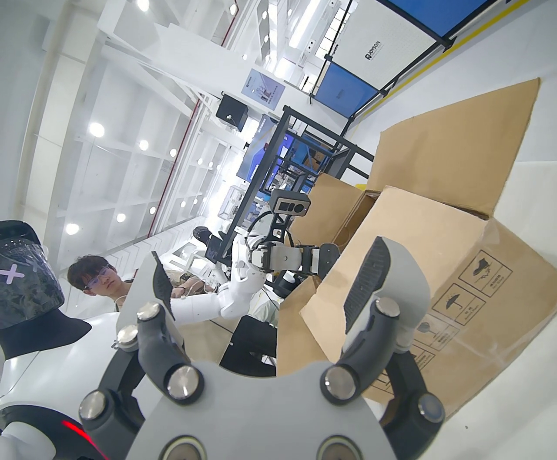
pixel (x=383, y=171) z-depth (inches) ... 15.0
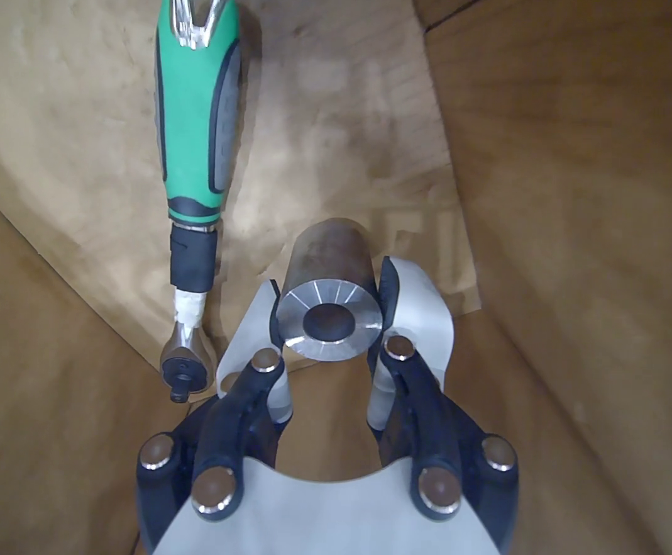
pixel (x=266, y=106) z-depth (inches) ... 5.0
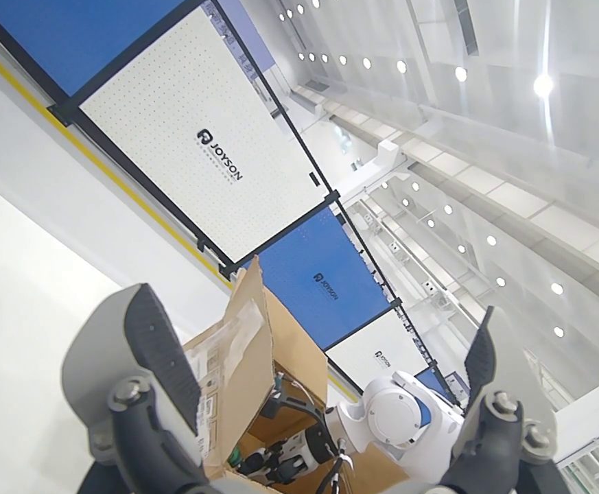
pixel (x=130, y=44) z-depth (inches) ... 82.2
